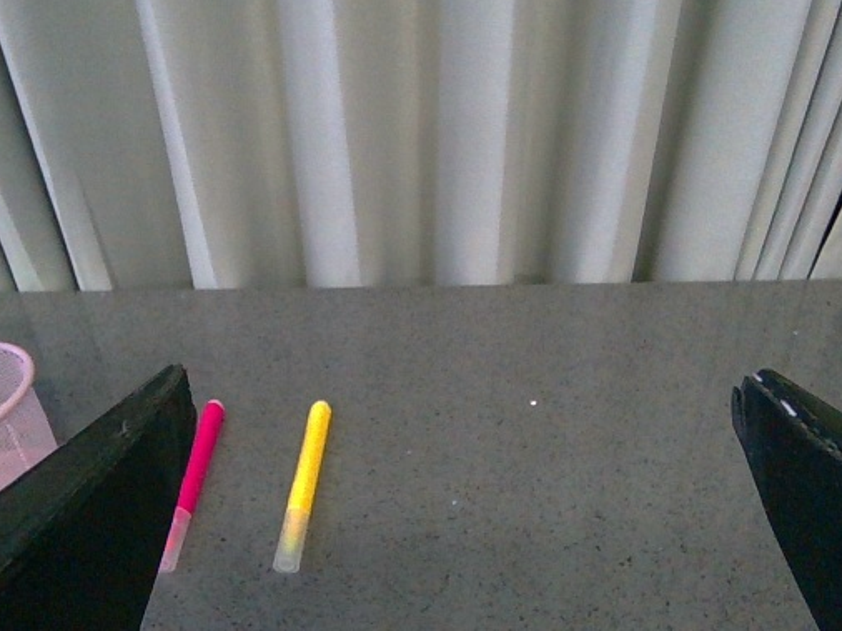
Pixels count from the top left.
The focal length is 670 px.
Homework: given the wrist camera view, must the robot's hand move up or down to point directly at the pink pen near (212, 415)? Down, toward the pink pen near (212, 415).
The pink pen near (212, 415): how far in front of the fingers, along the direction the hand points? Looks like 28.7 cm.
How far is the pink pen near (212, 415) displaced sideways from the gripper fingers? About 15.0 cm to the left.
